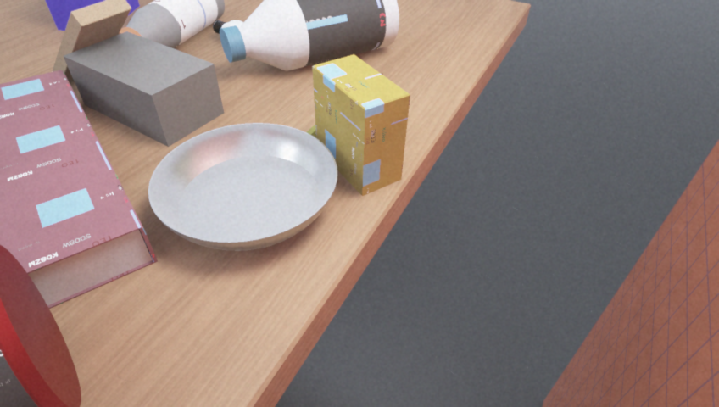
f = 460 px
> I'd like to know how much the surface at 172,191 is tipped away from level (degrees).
52 deg
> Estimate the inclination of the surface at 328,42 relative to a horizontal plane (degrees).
85 deg
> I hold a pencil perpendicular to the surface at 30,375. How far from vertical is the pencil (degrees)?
72 deg
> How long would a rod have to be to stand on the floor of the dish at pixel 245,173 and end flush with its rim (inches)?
0.8 in
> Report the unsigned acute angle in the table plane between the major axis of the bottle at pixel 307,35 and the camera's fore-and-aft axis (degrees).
58 deg
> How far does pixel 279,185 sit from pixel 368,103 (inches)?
3.5 in
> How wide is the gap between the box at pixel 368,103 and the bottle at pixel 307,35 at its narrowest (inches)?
4.1 in
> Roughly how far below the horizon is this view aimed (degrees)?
43 deg
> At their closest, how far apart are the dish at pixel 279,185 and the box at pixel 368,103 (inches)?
0.4 in
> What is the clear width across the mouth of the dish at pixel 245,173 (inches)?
4.6 in
